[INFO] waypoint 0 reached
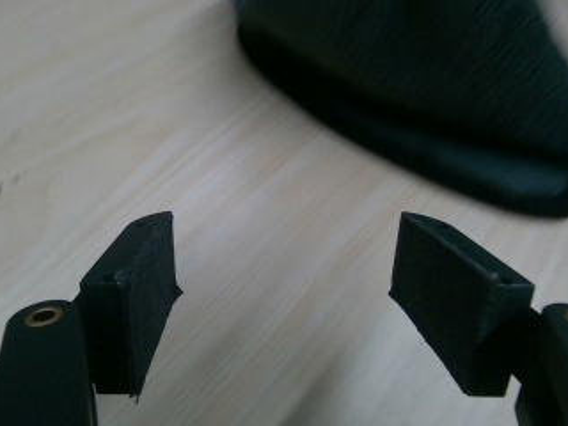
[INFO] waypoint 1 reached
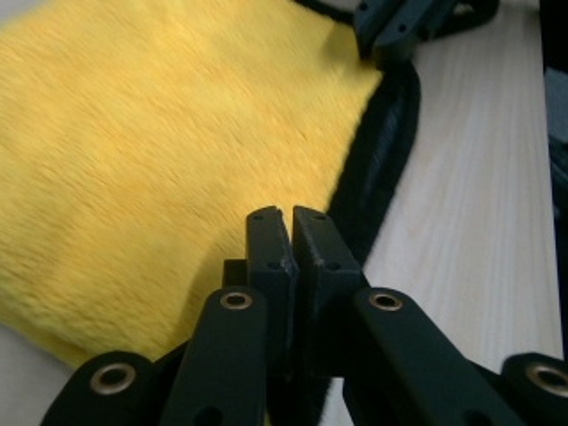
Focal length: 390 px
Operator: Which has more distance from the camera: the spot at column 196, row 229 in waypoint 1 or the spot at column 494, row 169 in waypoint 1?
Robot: the spot at column 494, row 169 in waypoint 1
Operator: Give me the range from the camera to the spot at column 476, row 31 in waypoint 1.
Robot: 26.9 cm
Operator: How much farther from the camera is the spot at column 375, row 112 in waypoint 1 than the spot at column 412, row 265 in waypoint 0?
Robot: 8.7 cm
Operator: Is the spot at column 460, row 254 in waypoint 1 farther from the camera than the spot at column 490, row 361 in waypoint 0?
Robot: yes
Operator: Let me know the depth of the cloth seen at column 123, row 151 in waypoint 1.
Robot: 13.8 cm
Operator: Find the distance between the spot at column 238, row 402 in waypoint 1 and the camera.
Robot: 4.8 cm
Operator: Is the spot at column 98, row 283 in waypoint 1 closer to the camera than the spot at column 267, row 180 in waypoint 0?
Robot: yes
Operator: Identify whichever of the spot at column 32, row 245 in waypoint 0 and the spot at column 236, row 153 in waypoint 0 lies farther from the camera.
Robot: the spot at column 236, row 153 in waypoint 0
